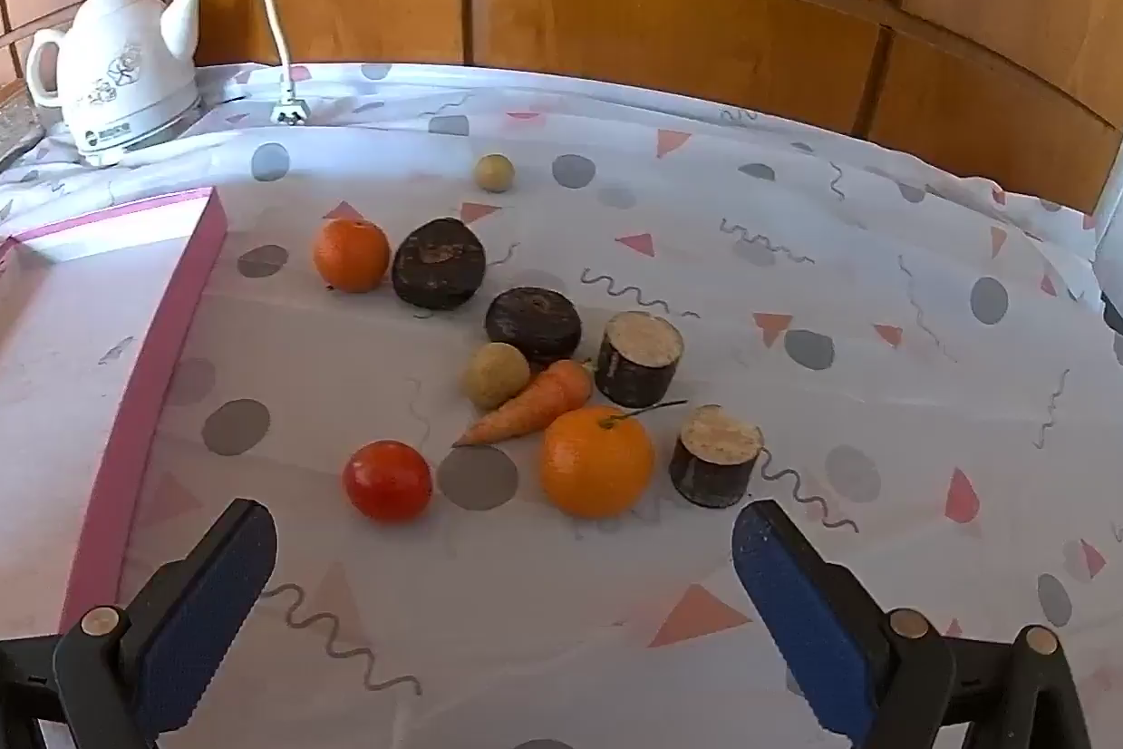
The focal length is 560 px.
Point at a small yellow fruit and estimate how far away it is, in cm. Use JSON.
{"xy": [497, 374], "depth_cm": 22.5}
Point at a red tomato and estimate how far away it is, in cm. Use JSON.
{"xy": [386, 480], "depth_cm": 17.9}
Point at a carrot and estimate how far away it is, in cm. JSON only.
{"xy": [562, 385], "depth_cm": 22.3}
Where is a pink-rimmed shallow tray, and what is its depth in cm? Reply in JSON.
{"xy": [33, 483], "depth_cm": 17.9}
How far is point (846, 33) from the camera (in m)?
0.38
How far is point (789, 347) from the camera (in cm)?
26.7
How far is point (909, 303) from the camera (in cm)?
29.5
